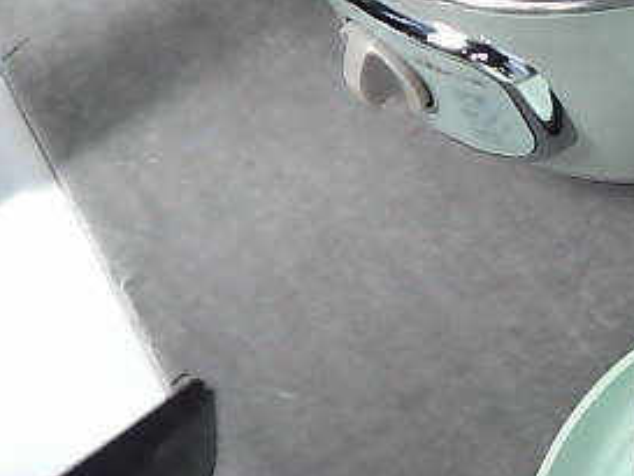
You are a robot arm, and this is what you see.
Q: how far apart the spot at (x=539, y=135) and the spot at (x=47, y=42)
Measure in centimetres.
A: 32.0 centimetres.
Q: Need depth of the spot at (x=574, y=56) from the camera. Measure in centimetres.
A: 29.0 centimetres.
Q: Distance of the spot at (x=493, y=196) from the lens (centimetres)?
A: 41.0 centimetres.
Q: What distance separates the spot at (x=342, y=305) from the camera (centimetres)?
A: 42.3 centimetres.
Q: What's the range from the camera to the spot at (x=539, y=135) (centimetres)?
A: 33.2 centimetres.
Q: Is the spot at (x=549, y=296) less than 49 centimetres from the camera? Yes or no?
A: Yes.
